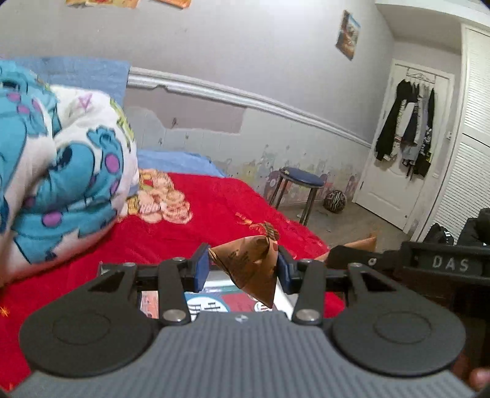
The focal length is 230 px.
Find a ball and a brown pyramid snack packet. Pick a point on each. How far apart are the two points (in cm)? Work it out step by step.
Ball: at (335, 200), depth: about 219.0 cm
Brown pyramid snack packet: at (250, 269), depth: about 13.3 cm
Gap in the image plane: about 95.5 cm
Depth gap = 219.0 - 13.3 = 205.7 cm
Total distance = sqrt(gap in the image plane^2 + depth gap^2) = sqrt(95.5^2 + 205.7^2) = 226.8 cm
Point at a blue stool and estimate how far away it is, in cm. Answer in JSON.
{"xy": [303, 177], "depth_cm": 134.3}
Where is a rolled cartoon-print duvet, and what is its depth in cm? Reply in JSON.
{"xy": [61, 171], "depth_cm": 27.2}
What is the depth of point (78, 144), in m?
0.305
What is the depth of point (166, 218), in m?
0.500
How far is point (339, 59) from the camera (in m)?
1.595
